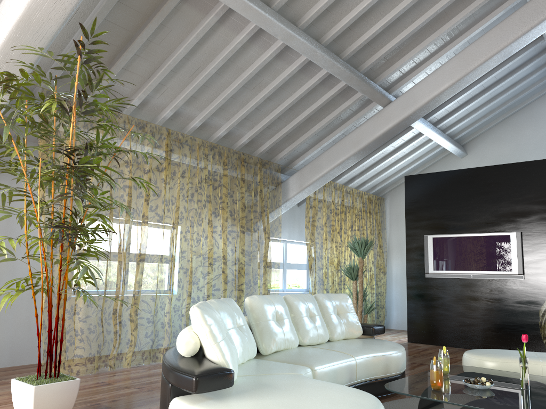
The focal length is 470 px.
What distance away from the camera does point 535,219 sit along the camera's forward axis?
20.9 feet

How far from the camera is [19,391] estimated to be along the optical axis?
2.89m

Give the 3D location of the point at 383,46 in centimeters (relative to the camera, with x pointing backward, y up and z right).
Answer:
(-555, 186, 129)

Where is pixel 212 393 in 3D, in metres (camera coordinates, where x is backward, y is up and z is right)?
(-2.27, -0.91, -0.29)

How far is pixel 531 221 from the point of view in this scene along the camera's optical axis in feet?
21.0

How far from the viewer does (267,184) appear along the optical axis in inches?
433

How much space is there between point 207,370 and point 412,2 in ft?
14.5

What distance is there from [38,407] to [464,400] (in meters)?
2.45

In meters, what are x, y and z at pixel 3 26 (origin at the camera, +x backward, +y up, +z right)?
(-3.18, 1.19, -1.81)

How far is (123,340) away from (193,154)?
13.4 ft

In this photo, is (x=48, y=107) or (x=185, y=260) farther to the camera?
(x=185, y=260)

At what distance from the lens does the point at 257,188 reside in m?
11.8

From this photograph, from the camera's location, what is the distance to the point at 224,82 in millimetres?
5182

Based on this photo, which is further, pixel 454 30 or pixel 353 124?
pixel 353 124

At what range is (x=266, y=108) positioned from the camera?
5.85m

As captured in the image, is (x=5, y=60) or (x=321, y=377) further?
(x=5, y=60)

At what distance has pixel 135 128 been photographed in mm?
9872

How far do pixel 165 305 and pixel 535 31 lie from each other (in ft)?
23.1

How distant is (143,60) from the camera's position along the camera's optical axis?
453 cm

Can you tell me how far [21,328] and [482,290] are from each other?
581 centimetres

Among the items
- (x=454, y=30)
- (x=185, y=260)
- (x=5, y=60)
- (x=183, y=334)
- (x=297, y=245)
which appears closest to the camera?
(x=183, y=334)

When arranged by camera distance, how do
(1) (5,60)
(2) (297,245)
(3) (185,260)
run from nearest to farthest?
(1) (5,60) < (2) (297,245) < (3) (185,260)

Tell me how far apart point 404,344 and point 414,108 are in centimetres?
343
